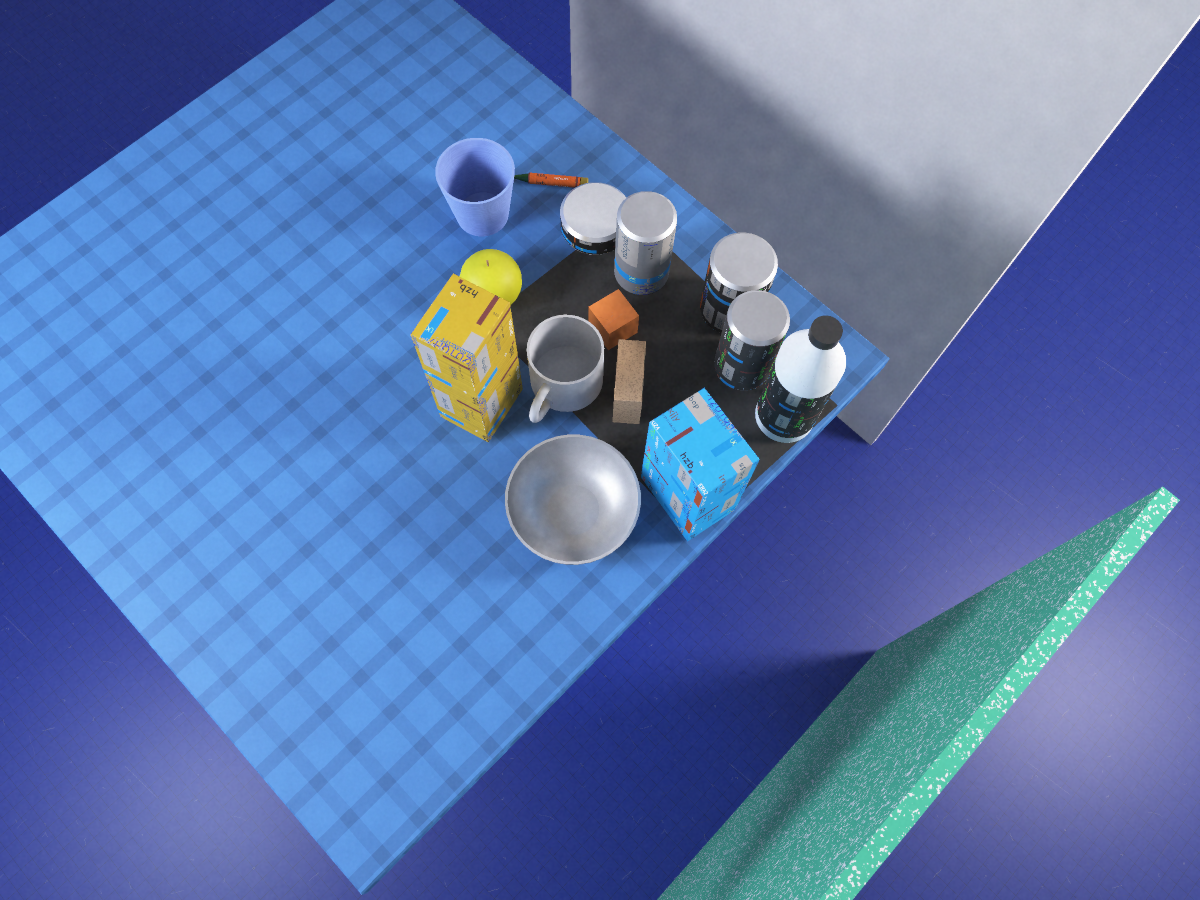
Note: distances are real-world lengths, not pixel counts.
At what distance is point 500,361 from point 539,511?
0.581 ft

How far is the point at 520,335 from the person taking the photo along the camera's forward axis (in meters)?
1.156

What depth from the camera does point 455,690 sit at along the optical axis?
1.014m

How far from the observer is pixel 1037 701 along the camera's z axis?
74.64 inches

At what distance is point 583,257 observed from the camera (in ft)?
3.917

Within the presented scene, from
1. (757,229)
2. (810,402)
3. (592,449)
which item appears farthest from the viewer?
(757,229)

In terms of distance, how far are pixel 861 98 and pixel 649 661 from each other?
1083mm

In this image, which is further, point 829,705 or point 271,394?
point 829,705

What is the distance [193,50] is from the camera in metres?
2.417

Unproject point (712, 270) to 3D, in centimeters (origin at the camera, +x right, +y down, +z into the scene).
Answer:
(12.2, -19.5, 106.8)

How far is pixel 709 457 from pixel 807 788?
2.087 ft

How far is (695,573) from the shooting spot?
1.975 meters

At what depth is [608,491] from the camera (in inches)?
42.66

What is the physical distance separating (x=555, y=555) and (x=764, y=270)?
1.247ft

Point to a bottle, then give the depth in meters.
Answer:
(801,381), 0.972 meters

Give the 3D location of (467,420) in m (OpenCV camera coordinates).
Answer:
(-0.145, -0.032, 1.076)

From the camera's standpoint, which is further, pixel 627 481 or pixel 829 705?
pixel 829 705

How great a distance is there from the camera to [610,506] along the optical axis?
107.9 centimetres
